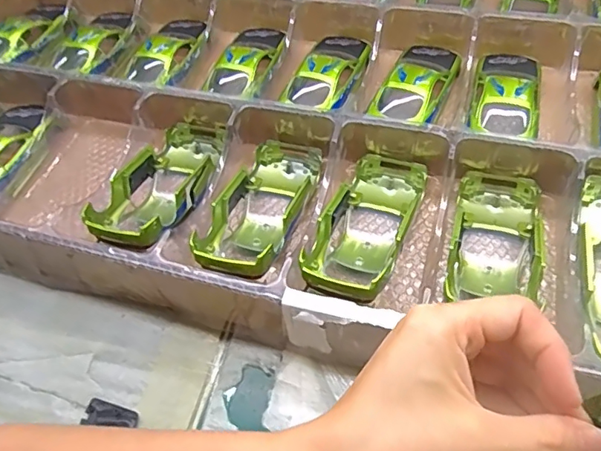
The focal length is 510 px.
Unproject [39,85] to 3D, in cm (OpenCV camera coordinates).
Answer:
(-24.5, -13.3, 47.5)

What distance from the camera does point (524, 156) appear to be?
0.34 meters

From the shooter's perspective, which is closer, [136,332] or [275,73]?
[136,332]

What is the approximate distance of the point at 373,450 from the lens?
0.18 meters

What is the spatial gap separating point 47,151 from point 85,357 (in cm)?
19.3

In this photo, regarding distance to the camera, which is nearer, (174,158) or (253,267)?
(253,267)

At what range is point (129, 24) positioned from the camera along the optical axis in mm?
498

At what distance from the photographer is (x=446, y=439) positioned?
0.611 ft

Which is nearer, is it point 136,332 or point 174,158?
point 136,332

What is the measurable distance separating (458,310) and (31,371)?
27.2 cm

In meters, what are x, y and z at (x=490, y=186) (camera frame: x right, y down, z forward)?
(0.138, -0.029, 0.367)

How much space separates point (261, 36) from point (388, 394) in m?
0.38

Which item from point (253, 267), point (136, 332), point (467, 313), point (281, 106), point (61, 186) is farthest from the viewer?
point (61, 186)

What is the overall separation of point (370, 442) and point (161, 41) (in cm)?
40.0

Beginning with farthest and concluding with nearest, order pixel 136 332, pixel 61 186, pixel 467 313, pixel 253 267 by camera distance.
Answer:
1. pixel 61 186
2. pixel 136 332
3. pixel 253 267
4. pixel 467 313

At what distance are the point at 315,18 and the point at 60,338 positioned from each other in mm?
347

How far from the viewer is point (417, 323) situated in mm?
203

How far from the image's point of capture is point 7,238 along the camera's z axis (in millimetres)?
343

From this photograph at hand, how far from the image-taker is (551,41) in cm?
41.5

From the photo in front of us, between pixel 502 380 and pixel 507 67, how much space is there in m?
0.28

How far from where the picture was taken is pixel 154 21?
0.52m

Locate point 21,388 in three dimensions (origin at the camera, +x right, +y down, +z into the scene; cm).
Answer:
(-17.2, 10.0, 32.8)

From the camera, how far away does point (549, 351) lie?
0.643 ft
